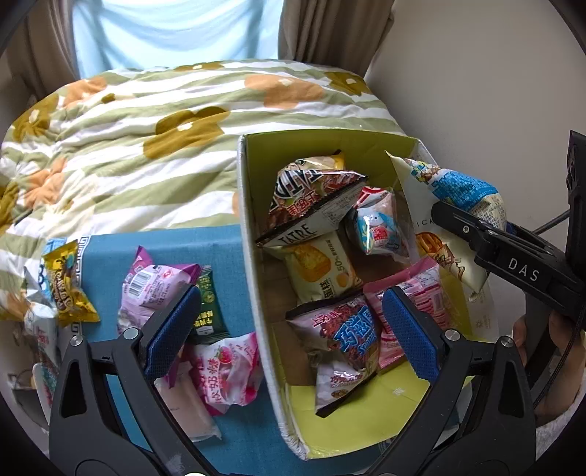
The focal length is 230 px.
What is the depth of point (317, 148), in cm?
27.1
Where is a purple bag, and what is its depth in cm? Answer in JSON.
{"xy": [149, 286], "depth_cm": 18.7}
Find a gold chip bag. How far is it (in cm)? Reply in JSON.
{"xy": [320, 268], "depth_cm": 24.5}
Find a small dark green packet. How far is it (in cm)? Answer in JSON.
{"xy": [208, 329], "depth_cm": 24.3}
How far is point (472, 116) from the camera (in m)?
0.529
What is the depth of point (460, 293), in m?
0.231
